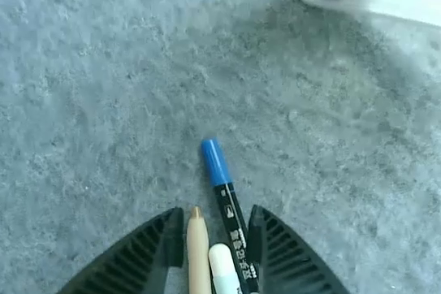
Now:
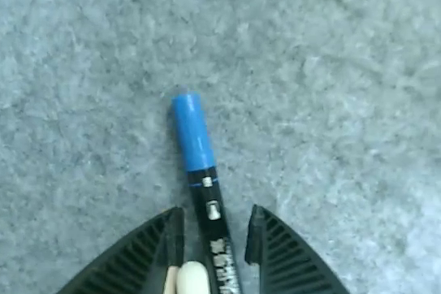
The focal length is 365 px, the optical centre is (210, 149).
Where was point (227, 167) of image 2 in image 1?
[247, 182]
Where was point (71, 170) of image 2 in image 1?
[145, 188]
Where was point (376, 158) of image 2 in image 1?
[346, 171]
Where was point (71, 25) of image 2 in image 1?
[144, 100]
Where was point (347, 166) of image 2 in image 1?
[326, 177]
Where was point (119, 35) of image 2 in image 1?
[174, 105]
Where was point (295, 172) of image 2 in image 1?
[292, 183]
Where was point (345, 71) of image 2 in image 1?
[316, 117]
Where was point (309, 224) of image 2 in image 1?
[307, 218]
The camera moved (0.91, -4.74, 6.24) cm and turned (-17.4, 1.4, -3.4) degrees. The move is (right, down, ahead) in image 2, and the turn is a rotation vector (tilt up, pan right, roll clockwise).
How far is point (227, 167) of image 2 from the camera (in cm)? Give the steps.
In image 1: (247, 182)
Lens distortion: small
Without the rotation = (247, 182) rotated by (17.4, -1.4, 3.4) degrees = (240, 72)
Disparity in y = 72 - 167 = -95 px
Pixels from centre = 72 - 149 = -77 px
Depth = (focal length * move down - pixels from centre * move ahead) / disparity = (365 * (-4.74) - (-77) * 6.24) / (-95) = (-1730.1 - (-480.48)) / (-95) = -1249.62 / (-95) = 13.2 cm
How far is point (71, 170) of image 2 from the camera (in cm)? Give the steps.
In image 1: (145, 188)
Lens distortion: small
Without the rotation = (145, 188) rotated by (17.4, -1.4, 3.4) degrees = (136, 72)
Disparity in y = 72 - 170 = -98 px
Pixels from centre = 72 - 149 = -77 px
Depth = (focal length * move down - pixels from centre * move ahead) / disparity = (365 * (-4.74) - (-77) * 6.24) / (-98) = (-1730.1 - (-480.48)) / (-98) = -1249.62 / (-98) = 12.8 cm
